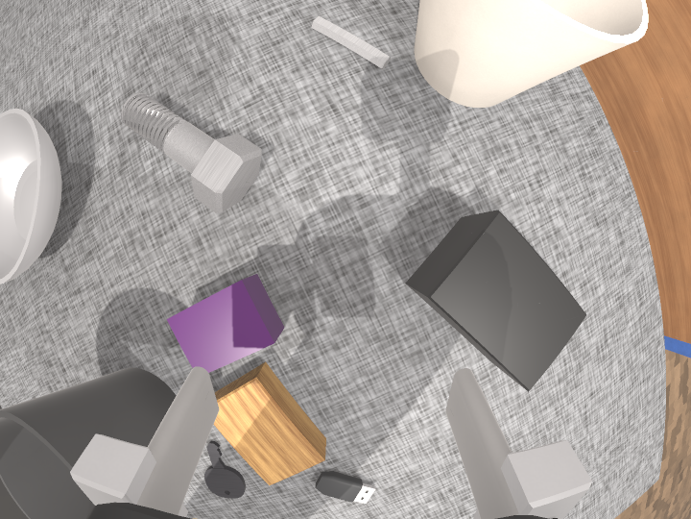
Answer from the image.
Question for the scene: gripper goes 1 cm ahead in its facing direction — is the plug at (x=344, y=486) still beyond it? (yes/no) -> yes
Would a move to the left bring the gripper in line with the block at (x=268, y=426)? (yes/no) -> yes
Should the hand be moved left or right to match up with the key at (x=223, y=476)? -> left
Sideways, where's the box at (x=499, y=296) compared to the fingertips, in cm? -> right by 6.5
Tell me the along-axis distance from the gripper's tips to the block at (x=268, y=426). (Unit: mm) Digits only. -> 31
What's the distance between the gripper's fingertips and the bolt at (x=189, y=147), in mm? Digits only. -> 118
